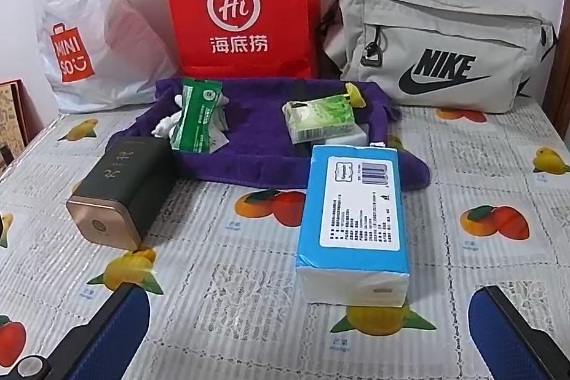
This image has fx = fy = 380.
**Question:** If held right in front of the wrist camera, which would block more of the view, the grey Nike bag located at (x=430, y=47) or the blue tissue pack?
**Answer:** The grey Nike bag

**Question:** Swinging the camera to the left, is the grey Nike bag located at (x=430, y=47) lost from view earlier or later than the middle of the current shot?
**Answer:** Earlier

